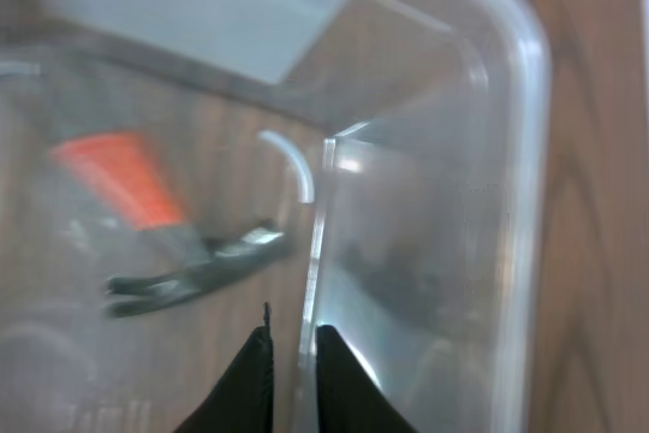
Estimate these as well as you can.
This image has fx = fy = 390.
> How far does the container located at (x=399, y=84) sit to either side of the jaws (millimeters)? Return JSON. Use signs: + is left.
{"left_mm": -56}
> Is the gripper going to be short of the container located at (x=399, y=84) even after moving 70 mm in the direction it points? Return JSON.
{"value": true}
